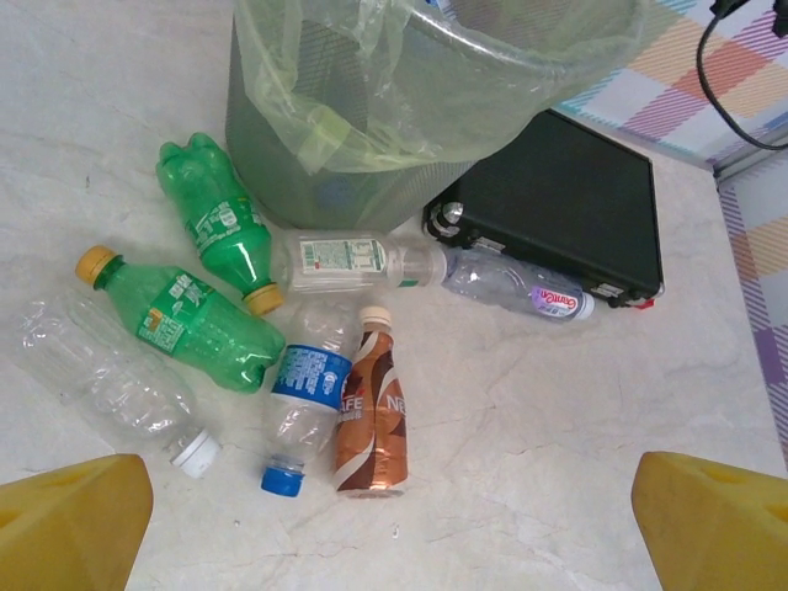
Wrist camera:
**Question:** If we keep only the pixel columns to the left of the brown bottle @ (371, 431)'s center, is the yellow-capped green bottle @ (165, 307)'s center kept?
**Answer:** Yes

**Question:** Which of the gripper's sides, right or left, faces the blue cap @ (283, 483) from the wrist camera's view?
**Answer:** Left

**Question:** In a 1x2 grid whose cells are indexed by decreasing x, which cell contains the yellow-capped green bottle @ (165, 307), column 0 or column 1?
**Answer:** Column 1

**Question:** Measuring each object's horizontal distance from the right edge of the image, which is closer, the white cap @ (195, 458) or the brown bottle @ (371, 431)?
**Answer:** The brown bottle

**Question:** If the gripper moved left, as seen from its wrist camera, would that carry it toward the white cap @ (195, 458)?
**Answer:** Yes

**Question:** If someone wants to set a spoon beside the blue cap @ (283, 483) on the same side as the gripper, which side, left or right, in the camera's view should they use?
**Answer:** Right

